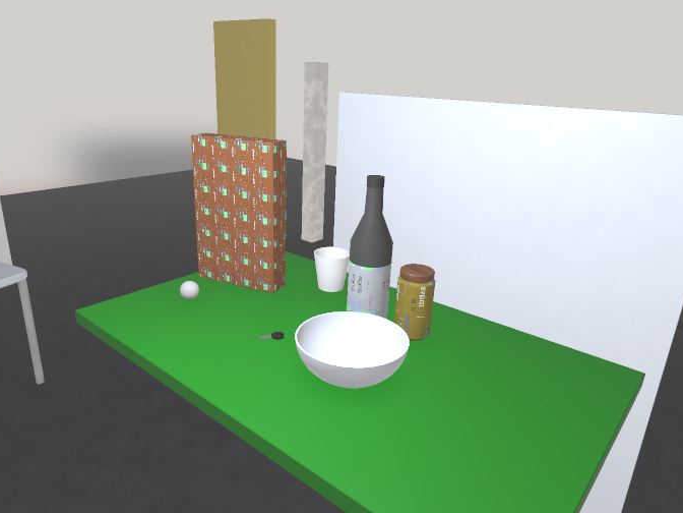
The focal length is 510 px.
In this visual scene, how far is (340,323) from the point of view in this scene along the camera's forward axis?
904 millimetres

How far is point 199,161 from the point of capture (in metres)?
1.099

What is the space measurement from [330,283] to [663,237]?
27.13 inches

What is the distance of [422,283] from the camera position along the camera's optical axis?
36.09 inches

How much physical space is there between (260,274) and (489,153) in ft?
2.030

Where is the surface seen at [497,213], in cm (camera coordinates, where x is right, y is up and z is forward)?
(38.2, 10.6, 126.5)

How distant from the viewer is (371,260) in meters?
0.879

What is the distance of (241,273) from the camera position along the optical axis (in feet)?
3.758

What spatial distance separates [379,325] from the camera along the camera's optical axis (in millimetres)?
892

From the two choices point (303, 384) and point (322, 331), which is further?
point (322, 331)

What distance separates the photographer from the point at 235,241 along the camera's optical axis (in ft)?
3.694

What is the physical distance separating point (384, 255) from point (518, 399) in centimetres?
31.1

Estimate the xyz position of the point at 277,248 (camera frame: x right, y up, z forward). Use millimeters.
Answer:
(-139, 16, 1111)

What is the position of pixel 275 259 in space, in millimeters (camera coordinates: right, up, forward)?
(-143, -6, 1110)

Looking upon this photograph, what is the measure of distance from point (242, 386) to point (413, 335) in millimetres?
330

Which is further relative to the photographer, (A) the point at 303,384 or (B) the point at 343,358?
(B) the point at 343,358

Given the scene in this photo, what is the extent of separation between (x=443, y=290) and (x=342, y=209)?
0.403m

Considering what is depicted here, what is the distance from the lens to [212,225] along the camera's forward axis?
113.7 cm

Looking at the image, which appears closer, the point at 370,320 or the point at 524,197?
the point at 370,320

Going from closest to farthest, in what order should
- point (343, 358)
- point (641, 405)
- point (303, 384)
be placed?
point (303, 384) < point (343, 358) < point (641, 405)

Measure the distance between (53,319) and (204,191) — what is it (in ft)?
5.795

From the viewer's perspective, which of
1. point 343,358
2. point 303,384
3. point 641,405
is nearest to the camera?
point 303,384

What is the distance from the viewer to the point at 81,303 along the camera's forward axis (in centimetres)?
260.2
